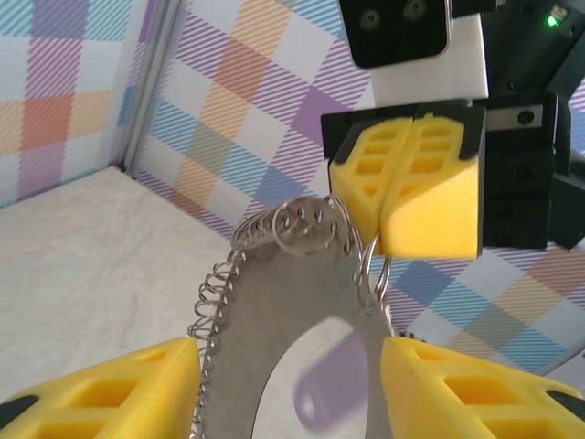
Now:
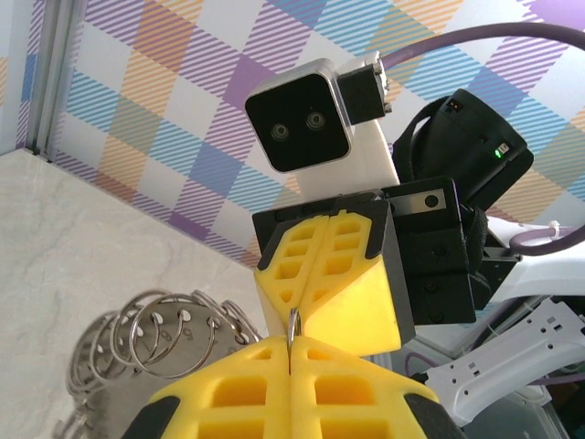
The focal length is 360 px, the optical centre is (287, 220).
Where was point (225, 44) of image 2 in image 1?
[296, 77]
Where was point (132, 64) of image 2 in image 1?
[211, 94]
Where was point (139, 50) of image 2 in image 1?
[219, 82]
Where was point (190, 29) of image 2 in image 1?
[265, 64]
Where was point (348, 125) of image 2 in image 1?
moved
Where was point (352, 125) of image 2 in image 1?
moved
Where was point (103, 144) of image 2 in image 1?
[180, 165]
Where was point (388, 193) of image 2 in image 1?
moved
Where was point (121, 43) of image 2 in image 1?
[203, 76]
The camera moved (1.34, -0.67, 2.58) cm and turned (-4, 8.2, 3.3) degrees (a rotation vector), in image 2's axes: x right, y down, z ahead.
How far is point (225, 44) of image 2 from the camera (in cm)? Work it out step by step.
In image 1: (296, 77)
Lens distortion: small
Without the rotation = (296, 77) rotated by (4, -8.2, -3.3) degrees = (234, 47)
Shift in x = 234 − 225 = 9 px, too small to triangulate
Depth ≈ 60.2 cm
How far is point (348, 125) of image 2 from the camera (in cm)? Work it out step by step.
In image 1: it moved, so can't triangulate
Depth ≈ 16.6 cm
